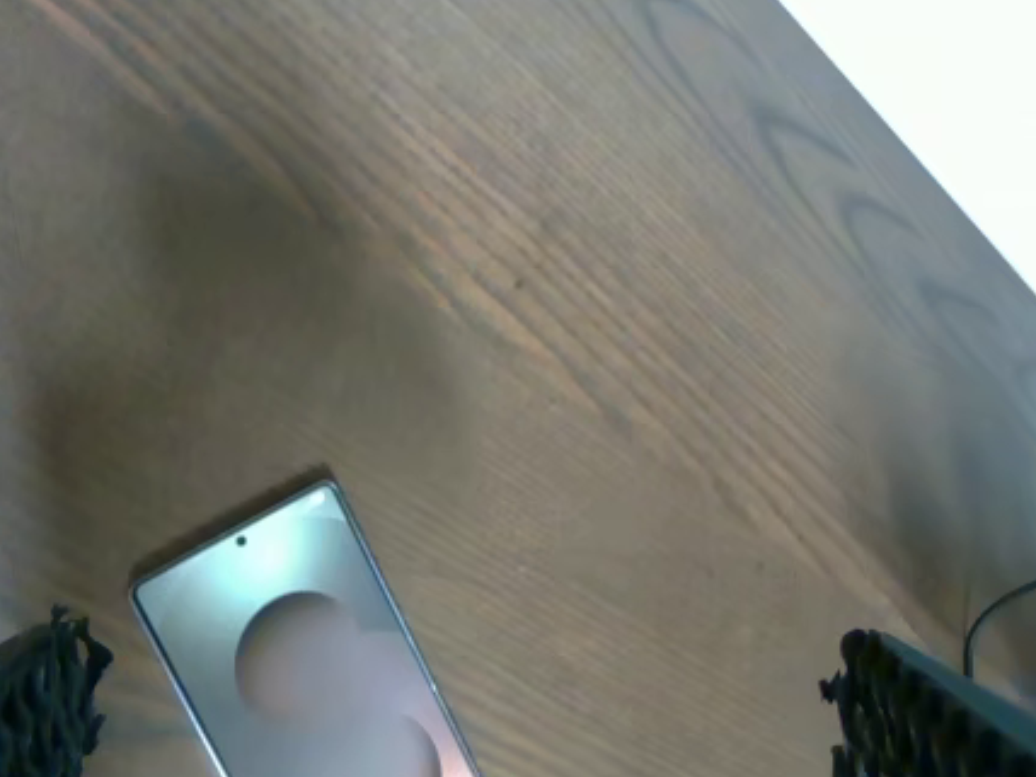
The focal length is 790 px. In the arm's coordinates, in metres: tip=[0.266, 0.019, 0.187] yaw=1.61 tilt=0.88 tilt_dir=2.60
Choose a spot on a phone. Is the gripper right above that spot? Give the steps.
Phone: pixel (269, 616)
Where the gripper would land: (144, 620)
Offset right in the image ≈ 0.042 m
Offset up in the image ≈ 0.001 m
Image right, in the arm's axes = (cos(yaw), sin(yaw)) = (cos(1.61), sin(1.61)) = (-0.039, 0.999)
Image up, in the arm's axes = (-sin(yaw), cos(yaw)) = (-0.999, -0.039)
Move = offset right * image right + offset up * image up = 0.042 * (-0.039, 0.999) + 0.001 * (-0.999, -0.039) = (-0.003, 0.042) m
Goal = tip + move = (0.266, 0.019) + (-0.003, 0.042) = (0.263, 0.061) m
Length of the move = sqrt((-0.003)^2 + 0.042^2) = 0.042 m
Lined up (within 0.02 m)? 0.042 >= 0.02, so no
